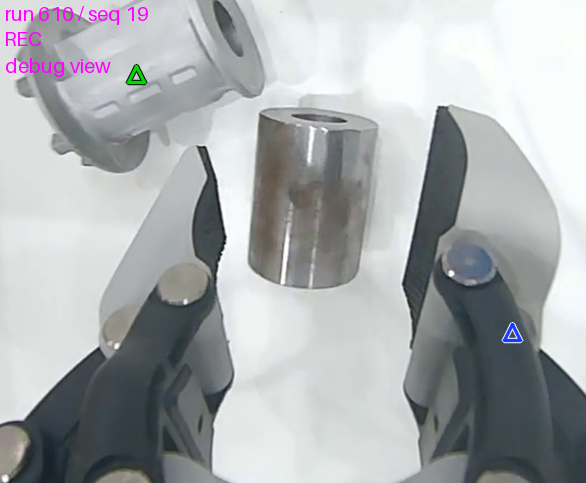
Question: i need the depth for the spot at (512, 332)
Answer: Estimated at 7.5 centimeters.

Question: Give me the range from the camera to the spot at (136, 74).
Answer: Around 15.5 centimeters.

